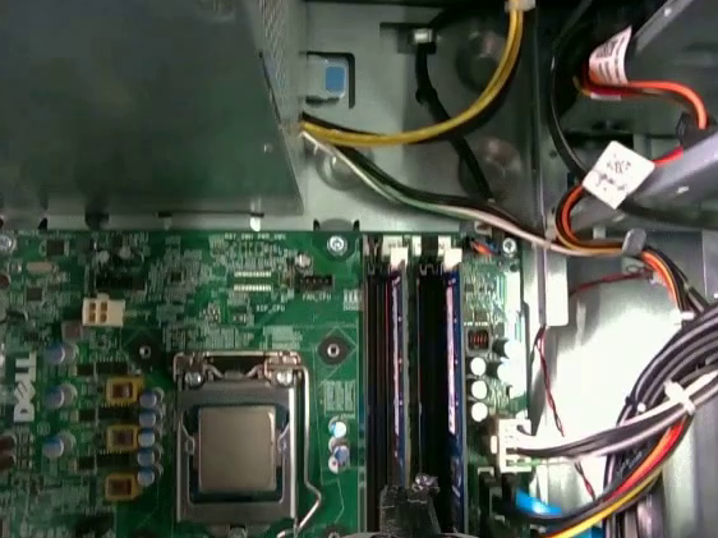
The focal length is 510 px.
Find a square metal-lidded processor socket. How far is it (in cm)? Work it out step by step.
Position in the image: (239, 449)
Edge pixels: (237, 405), (237, 495)
Apparent size = 495 - 405 = 90 px
Real size ≈ 3.5 cm
Distance = focal length × real size / apparent size = 510 × 3.5 / 90 = 19.8 cm
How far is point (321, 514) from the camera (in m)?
0.20
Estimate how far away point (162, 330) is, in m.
0.20
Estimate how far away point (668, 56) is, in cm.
16.6
